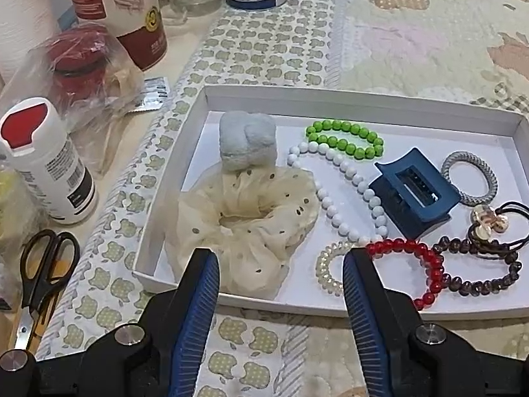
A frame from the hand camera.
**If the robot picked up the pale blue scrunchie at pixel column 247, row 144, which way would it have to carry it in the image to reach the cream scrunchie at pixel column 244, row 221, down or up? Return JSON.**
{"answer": "down"}

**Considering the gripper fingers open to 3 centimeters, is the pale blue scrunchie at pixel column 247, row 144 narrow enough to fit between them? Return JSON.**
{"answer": false}

